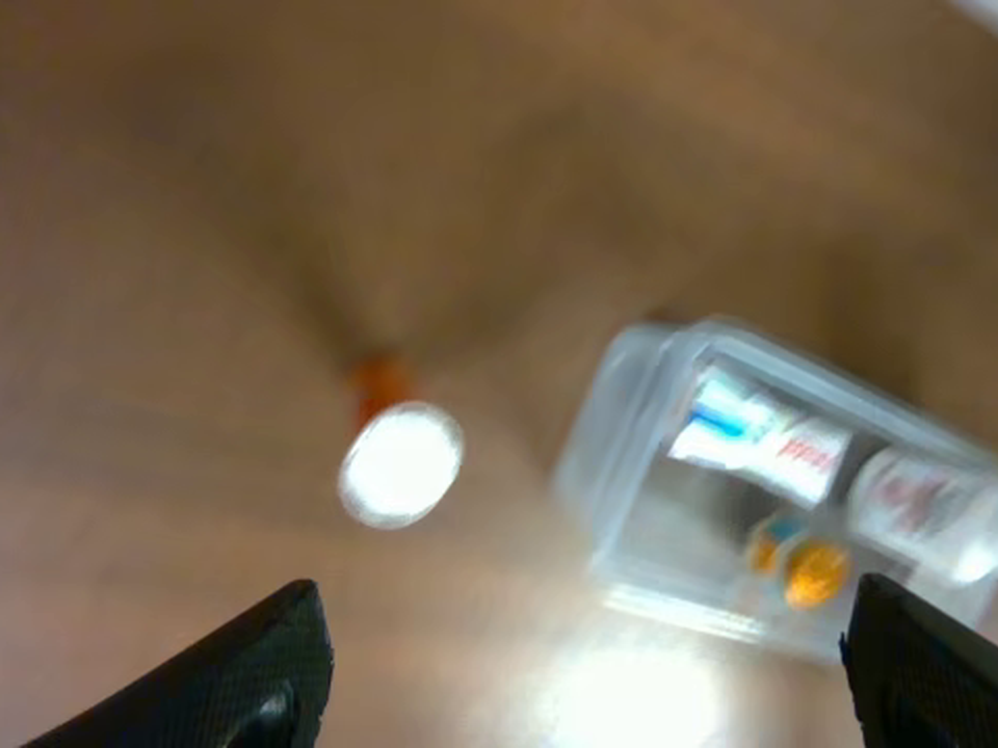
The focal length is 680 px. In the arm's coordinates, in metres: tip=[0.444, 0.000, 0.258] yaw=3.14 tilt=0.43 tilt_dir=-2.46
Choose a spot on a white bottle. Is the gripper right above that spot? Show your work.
White bottle: at (936, 512)
Spot straight below the gripper: (414, 344)
Offset right in the picture ≈ 0.289 m
Offset up in the picture ≈ -0.101 m
Picture right, in the arm's axes = (cos(yaw), sin(yaw)) = (cos(3.14), sin(3.14)) = (-1.000, 0.002)
Picture up, in the arm's axes = (-sin(yaw), cos(yaw)) = (-0.002, -1.000)
Move = offset right × picture right + offset up × picture up = 0.289 × (-1.000, 0.002) + (-0.101) × (-0.002, -1.000) = (-0.289, 0.102) m
Goal = tip + move = (0.444, 0.000) + (-0.289, 0.102) = (0.155, 0.102) m
Length of the move = √((-0.289)² + 0.102²) = 0.306 m
Lined up (within 0.02 m)? 0.306 ≥ 0.02, so no
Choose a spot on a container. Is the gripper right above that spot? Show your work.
Container: at (668, 512)
Spot straight below the gripper: (414, 344)
Offset right in the picture ≈ 0.150 m
Offset up in the picture ≈ -0.112 m
Picture right, in the arm's axes = (cos(yaw), sin(yaw)) = (cos(3.14), sin(3.14)) = (-1.000, 0.002)
Picture up, in the arm's axes = (-sin(yaw), cos(yaw)) = (-0.002, -1.000)
Move = offset right × picture right + offset up × picture up = 0.150 × (-1.000, 0.002) + (-0.112) × (-0.002, -1.000) = (-0.150, 0.112) m
Goal = tip + move = (0.444, 0.000) + (-0.150, 0.112) = (0.294, 0.112) m
Length of the move = √((-0.150)² + 0.112²) = 0.187 m
Lined up (within 0.02 m)? 0.187 ≥ 0.02, so no
